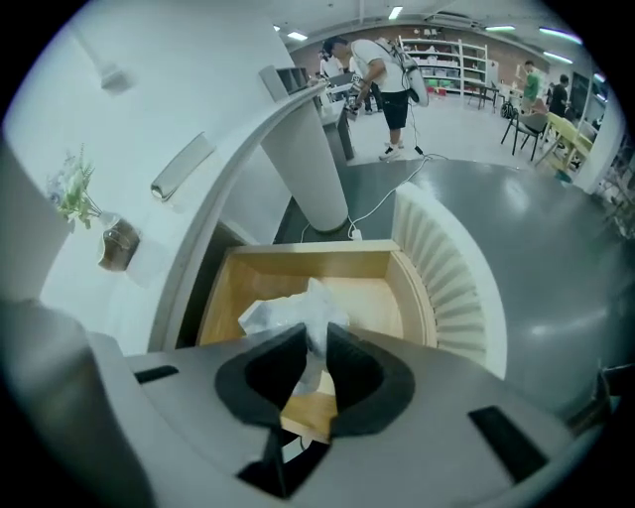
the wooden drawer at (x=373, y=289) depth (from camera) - 242mm
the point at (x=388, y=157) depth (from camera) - 1516mm
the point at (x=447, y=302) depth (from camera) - 88mm
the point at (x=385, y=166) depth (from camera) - 1165mm
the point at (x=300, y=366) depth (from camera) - 92mm
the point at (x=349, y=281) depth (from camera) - 262mm
